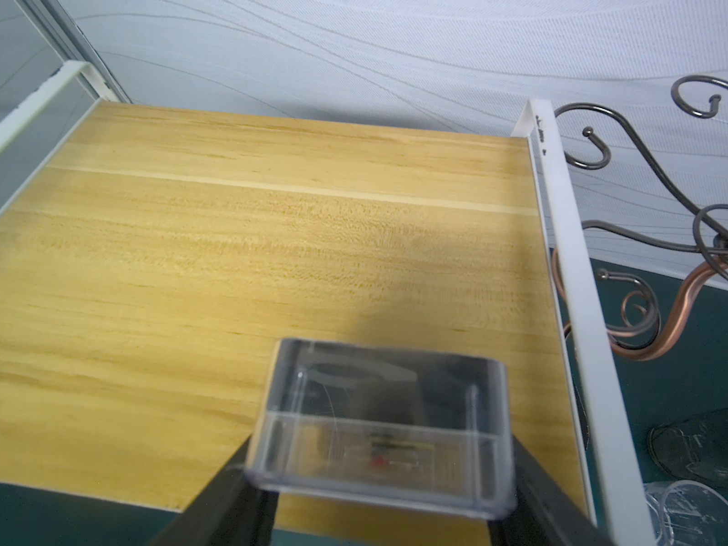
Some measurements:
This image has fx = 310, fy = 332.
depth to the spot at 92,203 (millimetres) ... 165
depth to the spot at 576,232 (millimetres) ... 129
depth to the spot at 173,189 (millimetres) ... 170
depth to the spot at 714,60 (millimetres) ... 286
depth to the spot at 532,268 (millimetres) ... 148
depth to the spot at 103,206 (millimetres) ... 164
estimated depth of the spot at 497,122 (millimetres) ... 397
